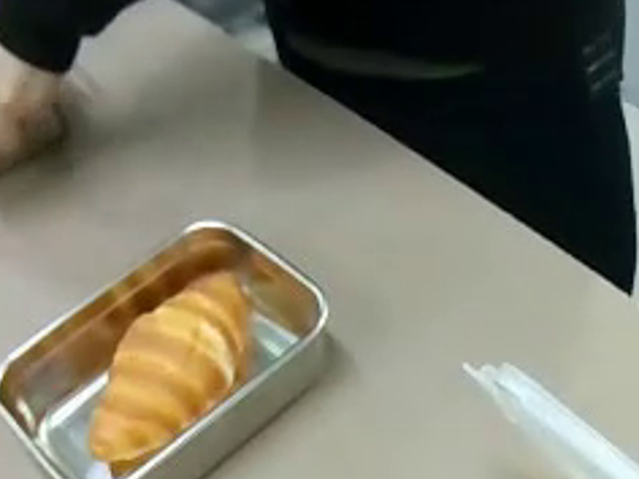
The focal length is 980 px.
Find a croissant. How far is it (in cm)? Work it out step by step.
Location: (177, 363)
Opposite edges: (87, 434), (247, 304)
Size in pixels = sqrt((247 - 87)^2 + (434 - 304)^2) = 206 px
Physical size ≈ 12.8 cm
Depth = focal length * physical size / size in pixels = 980 * 12.8 / 206 = 60.9 cm
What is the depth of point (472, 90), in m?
0.767
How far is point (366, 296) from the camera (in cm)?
63.6
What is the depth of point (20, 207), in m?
0.715
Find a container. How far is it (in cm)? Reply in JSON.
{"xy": [52, 382], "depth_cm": 58.4}
